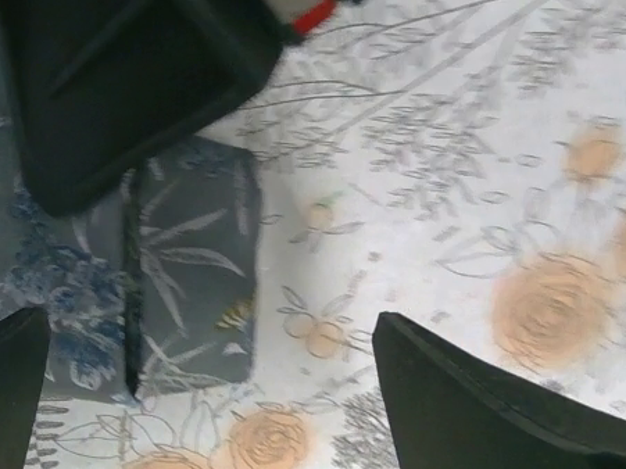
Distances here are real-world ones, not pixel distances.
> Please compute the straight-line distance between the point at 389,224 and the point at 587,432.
Around 12.0 cm.
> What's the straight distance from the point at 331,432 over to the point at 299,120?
Around 10.7 cm.
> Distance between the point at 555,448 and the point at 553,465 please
Around 0.2 cm.
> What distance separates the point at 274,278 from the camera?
Around 19.3 cm.
